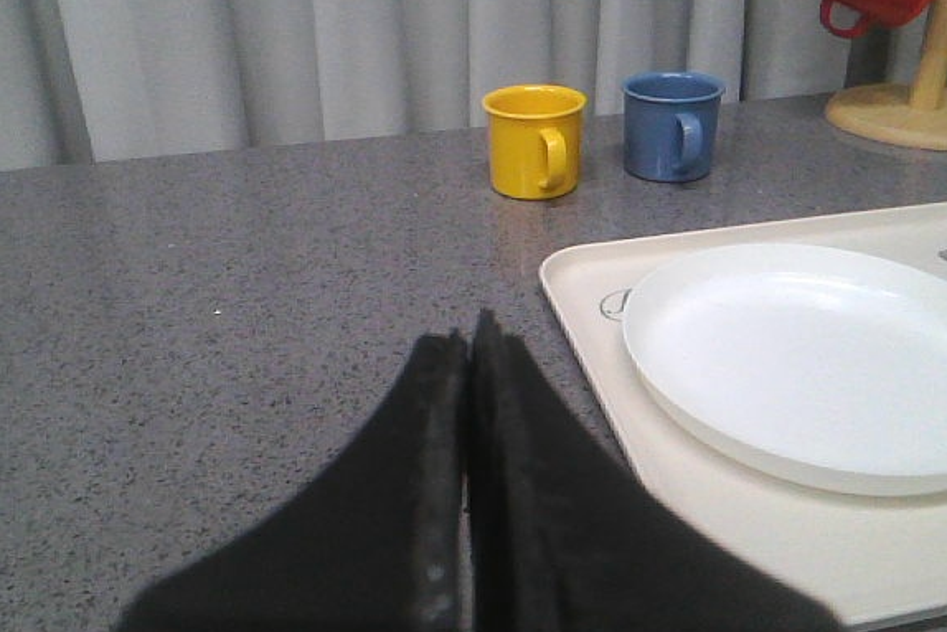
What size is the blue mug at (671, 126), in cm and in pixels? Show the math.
Actual size ~ 6.7 cm
Opposite edges: (624, 126), (716, 126)
Size in the image = 716 - 624 = 92 px
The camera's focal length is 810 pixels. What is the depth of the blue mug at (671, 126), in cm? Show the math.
Distance from the camera = focal length * actual size / size in the image = 810 * 6.7 / 92 = 59.0 cm
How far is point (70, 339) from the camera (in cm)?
44.7
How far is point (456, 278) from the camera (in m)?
0.492
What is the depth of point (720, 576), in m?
0.061
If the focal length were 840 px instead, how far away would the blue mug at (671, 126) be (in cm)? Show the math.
Distance from the camera = focal length * actual size / size in the image = 840 * 6.7 / 92 = 61.2 cm
